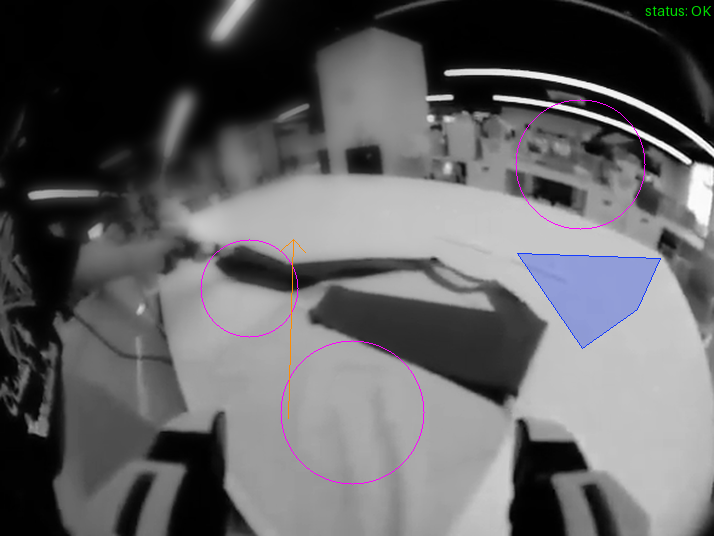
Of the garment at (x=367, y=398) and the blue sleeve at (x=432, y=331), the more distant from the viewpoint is the blue sleeve.
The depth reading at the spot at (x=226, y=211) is 123.0 cm.
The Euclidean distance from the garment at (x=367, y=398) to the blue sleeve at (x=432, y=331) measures 12.2 cm.
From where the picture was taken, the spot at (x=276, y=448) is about 19.3 cm away.
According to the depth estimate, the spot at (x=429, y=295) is 37.7 cm from the camera.
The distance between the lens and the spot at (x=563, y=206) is 234.4 cm.
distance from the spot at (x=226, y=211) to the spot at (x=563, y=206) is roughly 348.6 cm
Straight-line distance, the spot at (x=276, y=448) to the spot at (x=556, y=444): 23.4 cm.
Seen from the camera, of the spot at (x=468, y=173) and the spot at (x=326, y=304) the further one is the spot at (x=468, y=173).
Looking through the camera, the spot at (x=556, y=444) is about 5.5 cm away.
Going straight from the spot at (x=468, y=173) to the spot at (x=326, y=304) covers 235.4 cm.
